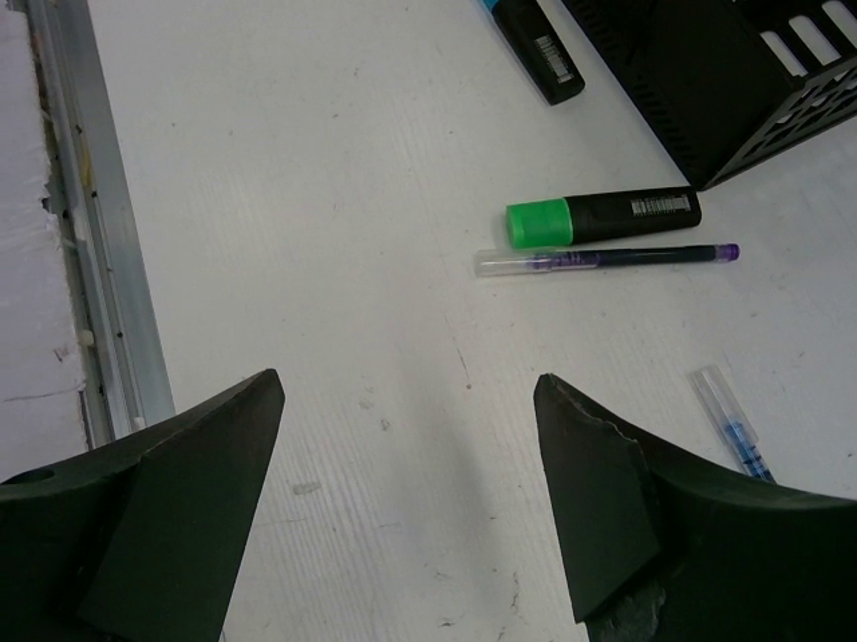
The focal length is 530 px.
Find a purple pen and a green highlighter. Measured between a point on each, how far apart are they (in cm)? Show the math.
Purple pen: pixel (609, 257), depth ≈ 28.4 cm
Green highlighter: pixel (603, 218), depth ≈ 28.2 cm
Offset across the image ≈ 2.1 cm
Depth offset = 28.4 − 28.2 = 0.2 cm
Straight-line distance = √(offset across the image² + depth offset²) = √(2.1² + 0.2²) = 2.1 cm
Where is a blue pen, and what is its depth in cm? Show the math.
Location: (733, 425)
Opposite edges: (719, 435), (748, 418)
Span in the image = √((748 − 719)² + (435 − 418)²) = 34 px
True span ≈ 1.7 cm
Distance = focal length × true span ÷ span in the image = 530 × 1.7 ÷ 34 = 26.5 cm
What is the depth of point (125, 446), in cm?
9.1
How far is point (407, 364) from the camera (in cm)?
28.2
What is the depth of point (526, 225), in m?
0.28
